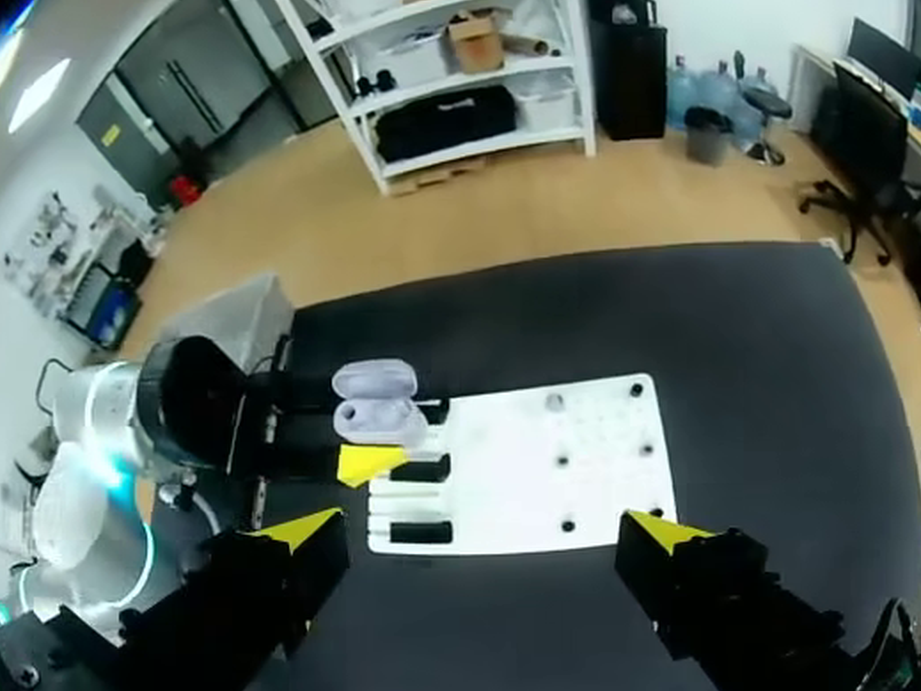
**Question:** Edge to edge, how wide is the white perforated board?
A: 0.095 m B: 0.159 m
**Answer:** B

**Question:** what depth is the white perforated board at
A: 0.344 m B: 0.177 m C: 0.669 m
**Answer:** A

